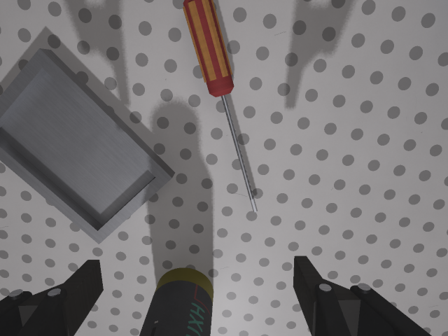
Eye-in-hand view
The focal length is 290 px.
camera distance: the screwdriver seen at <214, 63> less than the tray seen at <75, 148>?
Yes
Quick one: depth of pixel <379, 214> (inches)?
8.3 in
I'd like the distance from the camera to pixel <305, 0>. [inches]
6.7 in
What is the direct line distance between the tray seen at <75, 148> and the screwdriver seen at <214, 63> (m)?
0.110 m
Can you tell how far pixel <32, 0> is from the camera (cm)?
17.3 cm
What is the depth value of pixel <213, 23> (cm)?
16.1 cm
